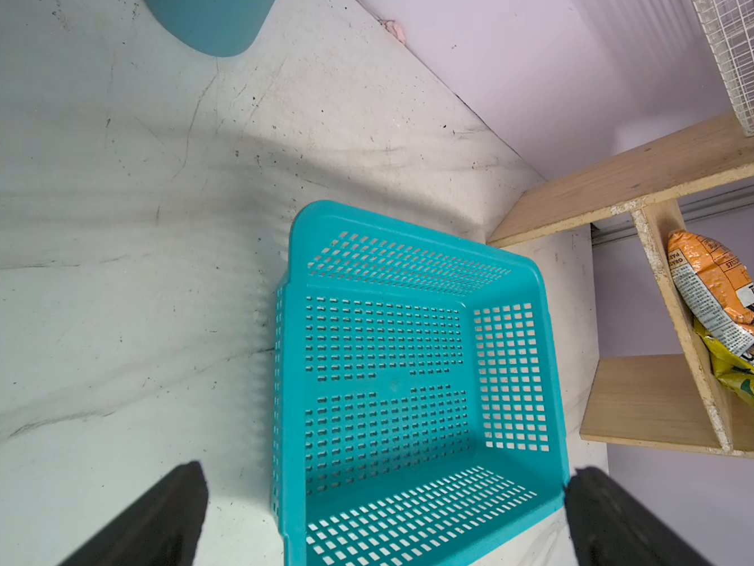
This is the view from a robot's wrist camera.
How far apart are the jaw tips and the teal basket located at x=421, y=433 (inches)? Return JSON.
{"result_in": 14}

